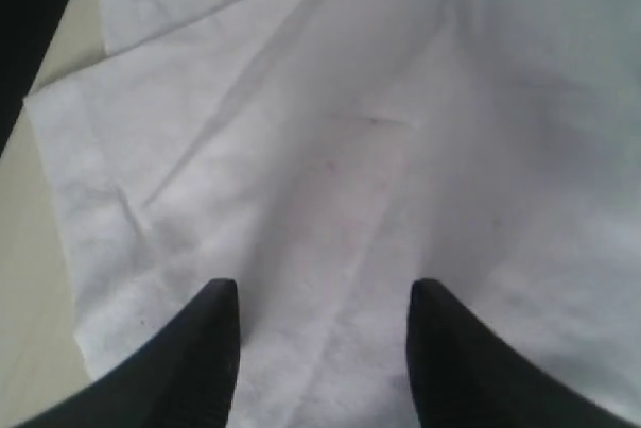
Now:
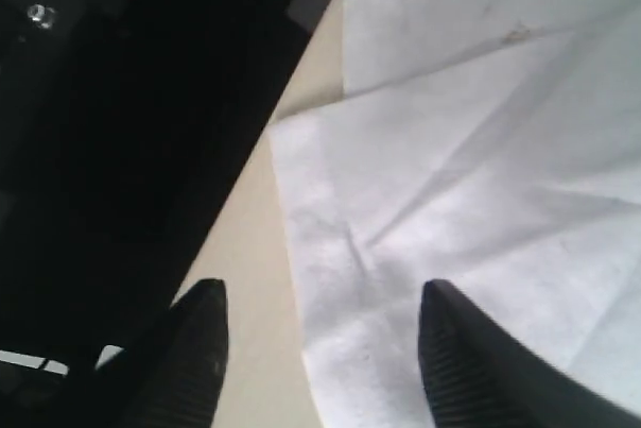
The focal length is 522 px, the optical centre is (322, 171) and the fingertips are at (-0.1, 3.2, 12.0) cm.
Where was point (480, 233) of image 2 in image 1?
[255, 171]
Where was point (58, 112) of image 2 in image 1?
out of view
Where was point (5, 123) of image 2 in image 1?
out of view
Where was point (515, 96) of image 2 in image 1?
[275, 36]
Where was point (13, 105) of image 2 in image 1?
out of view
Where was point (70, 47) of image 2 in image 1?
out of view
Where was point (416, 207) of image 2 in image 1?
[191, 157]
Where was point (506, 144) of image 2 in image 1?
[273, 81]
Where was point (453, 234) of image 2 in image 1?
[231, 176]
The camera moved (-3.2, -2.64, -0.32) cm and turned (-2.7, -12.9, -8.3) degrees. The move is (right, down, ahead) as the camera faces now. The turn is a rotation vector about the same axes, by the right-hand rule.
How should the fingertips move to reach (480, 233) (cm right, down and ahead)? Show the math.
In image 1: (255, 171)
Lens distortion: small
Corrected for the turn = (255, 171) rotated by (2.7, 12.9, 8.3) degrees = (375, 145)
Shift in x = 375 - 480 = -105 px
Pixels from centre = 375 - 322 = 53 px
Depth = (focal length * move right - pixels from centre * move ahead) / shift = (522 * (-3.2) - 53 * (-0.32)) / (-105) = (-1670.4 - (-16.96)) / (-105) = -1653.44 / (-105) = 15.7 cm
Right of the camera = (x - centre x) * depth / focal length = (480 - 322) * 15.7 / 522 = 4.8 cm
Down from the camera = (y - centre y) * depth / focal length = (233 - 171) * 15.7 / 522 = 1.9 cm
From the fingertips = (right, down, depth) - fingertips = (4.8, 1.9, 15.7) - (-0.1, 3.2, 12.0) = (4.9, -1.3, 3.7) cm
Is that point where the fingertips would close? no
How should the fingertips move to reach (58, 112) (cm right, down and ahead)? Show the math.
In image 1: out of view, so can't triangulate
Estimated depth ~ 19.9 cm
Right of the camera ~ -9.9 cm
Down from the camera ~ -2.2 cm
From the fingertips = (right, down, depth) - fingertips = (-9.9, -2.2, 19.9) - (-0.1, 3.2, 12.0) = (-9.8, -5.4, 7.9) cm
Is that point where the fingertips would close? no
